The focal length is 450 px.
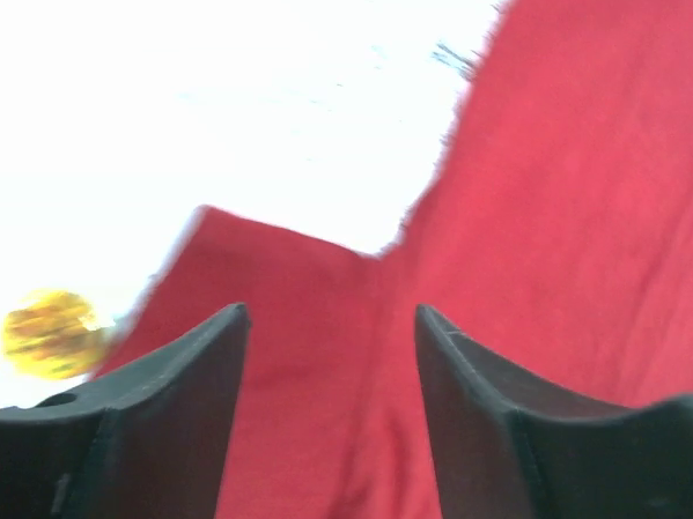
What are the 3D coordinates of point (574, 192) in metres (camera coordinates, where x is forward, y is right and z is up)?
(0.293, 0.149, 0.044)

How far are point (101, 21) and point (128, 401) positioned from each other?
0.18 meters

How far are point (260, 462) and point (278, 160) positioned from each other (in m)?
0.16

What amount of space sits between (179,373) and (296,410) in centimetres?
16.5

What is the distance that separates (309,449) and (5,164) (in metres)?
0.20

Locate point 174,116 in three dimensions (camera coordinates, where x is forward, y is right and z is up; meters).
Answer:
(0.200, -0.077, 0.064)

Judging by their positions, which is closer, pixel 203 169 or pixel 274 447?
pixel 203 169

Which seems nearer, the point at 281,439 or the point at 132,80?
the point at 132,80

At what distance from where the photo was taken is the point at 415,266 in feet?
0.85

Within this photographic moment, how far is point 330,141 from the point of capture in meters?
0.23

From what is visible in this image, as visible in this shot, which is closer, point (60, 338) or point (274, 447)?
point (60, 338)

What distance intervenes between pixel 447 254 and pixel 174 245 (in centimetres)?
14.9

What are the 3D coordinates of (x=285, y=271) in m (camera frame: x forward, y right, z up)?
(0.229, -0.031, -0.006)

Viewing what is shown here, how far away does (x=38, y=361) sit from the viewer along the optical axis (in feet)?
0.64

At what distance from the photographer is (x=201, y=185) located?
21.0 centimetres

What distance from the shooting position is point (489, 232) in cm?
27.3

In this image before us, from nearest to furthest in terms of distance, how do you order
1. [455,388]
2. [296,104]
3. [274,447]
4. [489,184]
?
[455,388]
[296,104]
[274,447]
[489,184]

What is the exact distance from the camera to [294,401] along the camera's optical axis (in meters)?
0.24

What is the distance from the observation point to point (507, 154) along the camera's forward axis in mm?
269

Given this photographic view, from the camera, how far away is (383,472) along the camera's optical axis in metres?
0.27

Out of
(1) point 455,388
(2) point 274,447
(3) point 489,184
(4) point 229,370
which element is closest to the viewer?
(1) point 455,388

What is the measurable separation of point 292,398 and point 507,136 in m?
0.19

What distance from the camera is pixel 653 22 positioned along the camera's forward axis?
0.29m
